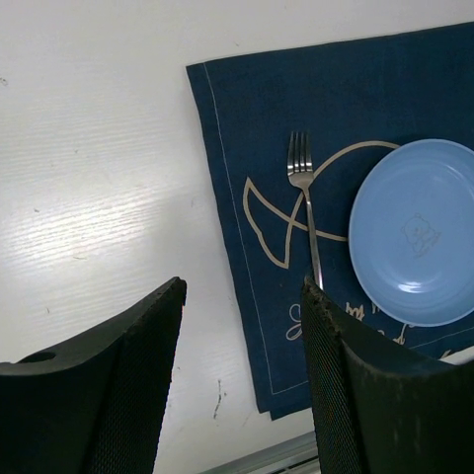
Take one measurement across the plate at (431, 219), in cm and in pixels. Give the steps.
Real size: about 19.9 cm
Opposite edges: (430, 139), (430, 325)
Apparent size = 325 - 139 = 186 px
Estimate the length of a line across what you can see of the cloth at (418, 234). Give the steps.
Real size: about 36.3 cm
Opposite edges: (377, 38), (444, 355)
Apparent size = sqrt((444 - 377)^2 + (355 - 38)^2) = 324 px
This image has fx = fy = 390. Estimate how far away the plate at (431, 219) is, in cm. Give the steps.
Distance = focal length * real size / apparent size = 390 * 19.9 / 186 = 41.7 cm
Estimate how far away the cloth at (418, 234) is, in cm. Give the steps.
Distance = focal length * real size / apparent size = 390 * 36.3 / 324 = 43.7 cm
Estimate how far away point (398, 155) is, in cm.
40.4
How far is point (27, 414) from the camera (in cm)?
5.2
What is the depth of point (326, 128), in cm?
40.0
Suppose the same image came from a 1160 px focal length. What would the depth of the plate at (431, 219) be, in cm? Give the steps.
Distance = focal length * real size / apparent size = 1160 * 19.9 / 186 = 124.1 cm
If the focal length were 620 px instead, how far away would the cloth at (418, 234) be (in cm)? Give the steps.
Distance = focal length * real size / apparent size = 620 * 36.3 / 324 = 69.5 cm
